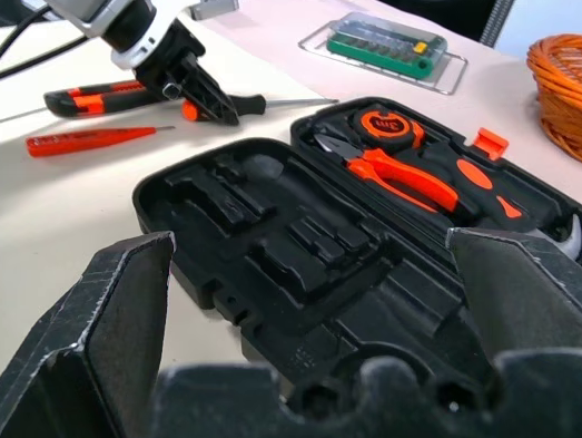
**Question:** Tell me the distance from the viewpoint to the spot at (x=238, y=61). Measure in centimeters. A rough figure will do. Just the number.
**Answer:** 54

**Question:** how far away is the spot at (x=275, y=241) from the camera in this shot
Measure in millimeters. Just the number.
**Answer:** 284

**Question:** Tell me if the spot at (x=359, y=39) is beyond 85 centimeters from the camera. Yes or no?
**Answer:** No.

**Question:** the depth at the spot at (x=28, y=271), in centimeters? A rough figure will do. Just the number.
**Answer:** 27

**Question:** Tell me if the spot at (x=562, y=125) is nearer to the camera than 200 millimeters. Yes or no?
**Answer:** No.

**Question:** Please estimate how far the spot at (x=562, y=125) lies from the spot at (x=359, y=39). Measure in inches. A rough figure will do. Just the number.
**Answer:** 10

